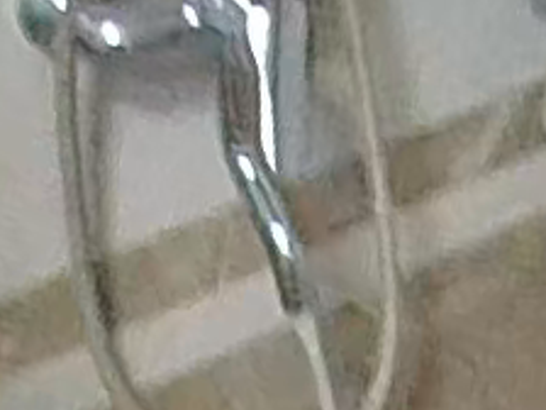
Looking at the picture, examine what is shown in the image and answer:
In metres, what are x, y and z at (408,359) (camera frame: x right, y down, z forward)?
(0.109, 0.125, 1.190)

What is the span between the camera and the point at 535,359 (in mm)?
1283

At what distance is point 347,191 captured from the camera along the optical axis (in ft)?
3.341

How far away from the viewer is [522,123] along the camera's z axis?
1115mm

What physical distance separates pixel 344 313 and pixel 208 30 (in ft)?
1.030

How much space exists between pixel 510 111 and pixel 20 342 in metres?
0.398

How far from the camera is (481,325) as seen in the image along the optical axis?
4.012 feet

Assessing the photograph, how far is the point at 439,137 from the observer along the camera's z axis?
1.078 meters

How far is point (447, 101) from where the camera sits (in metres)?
1.063

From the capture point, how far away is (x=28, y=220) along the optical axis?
3.101 ft

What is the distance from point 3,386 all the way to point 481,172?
1.278 ft

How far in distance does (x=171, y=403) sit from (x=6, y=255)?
206mm

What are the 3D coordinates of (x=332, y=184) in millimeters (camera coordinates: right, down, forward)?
(41, -14, 1009)

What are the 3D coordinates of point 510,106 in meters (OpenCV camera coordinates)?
(0.176, -0.073, 1.097)

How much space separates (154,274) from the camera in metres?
1.013

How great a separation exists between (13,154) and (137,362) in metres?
0.197

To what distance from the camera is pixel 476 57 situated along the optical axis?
41.50 inches
